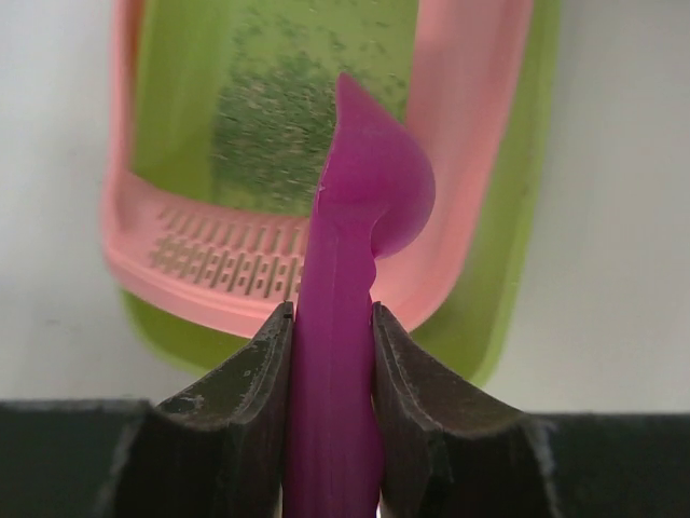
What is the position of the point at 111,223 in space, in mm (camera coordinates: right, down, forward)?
(-160, -24, 316)

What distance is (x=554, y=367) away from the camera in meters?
0.345

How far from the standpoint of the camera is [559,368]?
0.344 meters

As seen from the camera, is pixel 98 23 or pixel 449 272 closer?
pixel 449 272

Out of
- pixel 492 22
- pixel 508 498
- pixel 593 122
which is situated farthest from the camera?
pixel 593 122

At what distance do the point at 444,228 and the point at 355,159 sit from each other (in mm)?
79

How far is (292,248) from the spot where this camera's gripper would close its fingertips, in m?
0.121

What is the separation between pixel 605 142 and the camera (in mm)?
333

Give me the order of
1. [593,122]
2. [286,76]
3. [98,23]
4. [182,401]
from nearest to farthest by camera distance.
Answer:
1. [182,401]
2. [593,122]
3. [286,76]
4. [98,23]

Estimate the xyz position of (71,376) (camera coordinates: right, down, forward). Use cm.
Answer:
(-26.9, 11.5, 45.0)

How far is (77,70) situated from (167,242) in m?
0.259

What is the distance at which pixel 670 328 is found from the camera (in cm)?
32.6

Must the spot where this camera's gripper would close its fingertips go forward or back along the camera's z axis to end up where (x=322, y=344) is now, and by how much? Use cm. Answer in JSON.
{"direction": "back", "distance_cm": 2.9}

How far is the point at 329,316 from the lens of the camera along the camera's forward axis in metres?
0.126

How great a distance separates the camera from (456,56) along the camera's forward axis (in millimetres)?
216

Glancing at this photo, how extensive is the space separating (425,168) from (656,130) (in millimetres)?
243

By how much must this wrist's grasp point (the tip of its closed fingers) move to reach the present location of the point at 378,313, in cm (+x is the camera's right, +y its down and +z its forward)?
(1.3, -0.1, -1.5)

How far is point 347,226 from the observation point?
0.498 feet

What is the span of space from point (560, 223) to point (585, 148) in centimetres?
5.7

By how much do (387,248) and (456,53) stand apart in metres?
0.109

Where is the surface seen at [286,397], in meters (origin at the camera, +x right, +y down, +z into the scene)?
(-0.013, 0.030, 0.101)

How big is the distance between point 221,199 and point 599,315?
0.315 metres

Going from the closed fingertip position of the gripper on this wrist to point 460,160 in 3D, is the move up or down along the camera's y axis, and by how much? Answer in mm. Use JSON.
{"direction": "up", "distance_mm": 65}

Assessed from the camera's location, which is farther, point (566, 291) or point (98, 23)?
point (98, 23)

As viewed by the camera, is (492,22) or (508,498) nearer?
(508,498)

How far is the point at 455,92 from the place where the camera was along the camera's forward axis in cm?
22.0

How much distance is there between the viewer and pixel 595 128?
1.098ft
